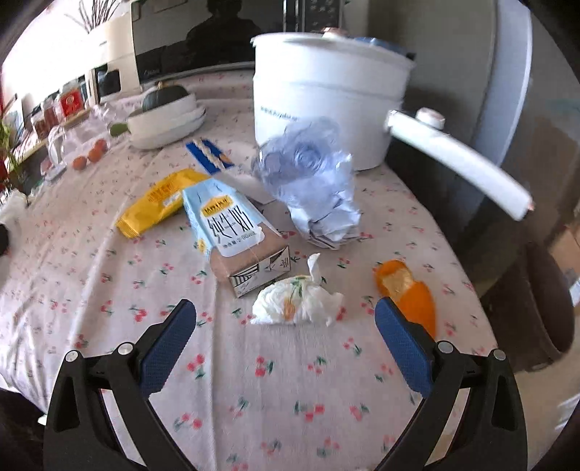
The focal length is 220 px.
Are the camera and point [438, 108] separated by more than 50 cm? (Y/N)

N

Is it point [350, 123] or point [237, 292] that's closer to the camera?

Point [237, 292], it seems.

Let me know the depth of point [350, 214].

I'd say 17.9 cm.

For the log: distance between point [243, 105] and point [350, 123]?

Roughly 33.5 cm in a straight line.

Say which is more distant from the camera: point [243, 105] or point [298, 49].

I think point [243, 105].

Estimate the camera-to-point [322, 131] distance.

11.7 cm from the camera.

